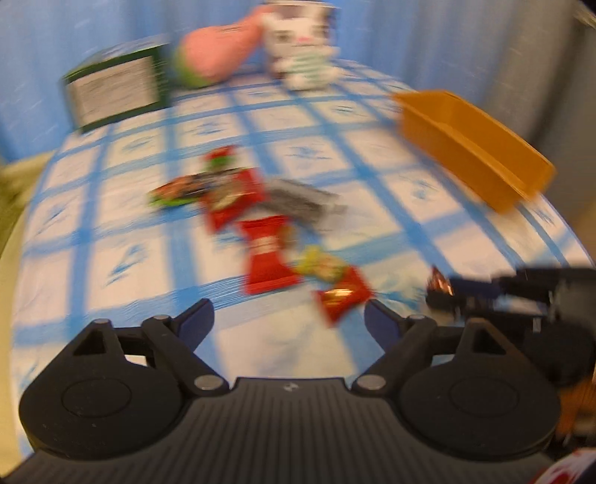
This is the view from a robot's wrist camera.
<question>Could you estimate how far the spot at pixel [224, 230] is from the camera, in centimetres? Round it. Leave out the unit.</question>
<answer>27</answer>
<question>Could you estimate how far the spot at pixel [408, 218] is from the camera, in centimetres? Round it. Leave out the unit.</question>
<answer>30</answer>
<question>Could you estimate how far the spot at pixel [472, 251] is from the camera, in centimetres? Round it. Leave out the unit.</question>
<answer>27</answer>
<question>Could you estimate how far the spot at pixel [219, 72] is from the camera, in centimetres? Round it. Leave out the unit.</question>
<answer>48</answer>
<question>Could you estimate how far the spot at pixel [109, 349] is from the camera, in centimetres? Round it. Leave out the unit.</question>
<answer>7</answer>
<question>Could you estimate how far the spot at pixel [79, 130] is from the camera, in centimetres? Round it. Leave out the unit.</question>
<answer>39</answer>
